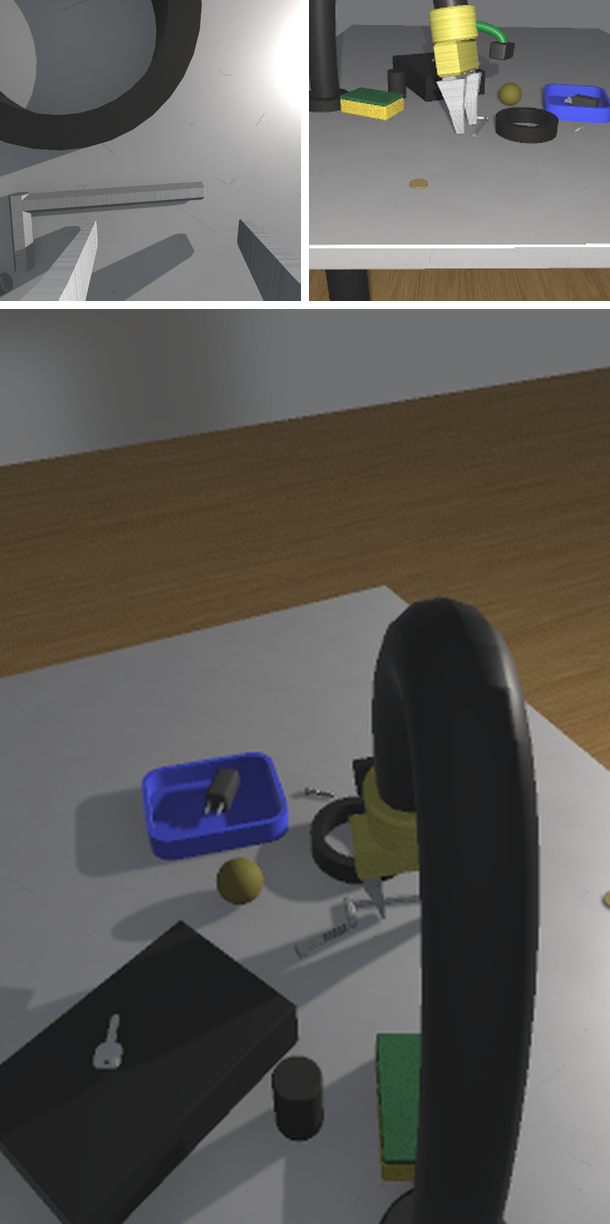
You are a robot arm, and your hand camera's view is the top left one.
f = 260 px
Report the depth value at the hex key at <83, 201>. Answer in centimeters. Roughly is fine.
11 cm.
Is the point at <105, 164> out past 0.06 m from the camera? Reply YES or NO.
YES
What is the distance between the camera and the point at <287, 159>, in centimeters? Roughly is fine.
The point at <287, 159> sits about 13 cm away.
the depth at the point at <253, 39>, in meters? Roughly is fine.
The camera is 0.12 m from the point at <253, 39>.
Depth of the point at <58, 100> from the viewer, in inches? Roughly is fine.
The camera is 4 in from the point at <58, 100>.
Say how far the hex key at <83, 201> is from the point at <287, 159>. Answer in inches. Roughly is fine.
Looks like 4 in.
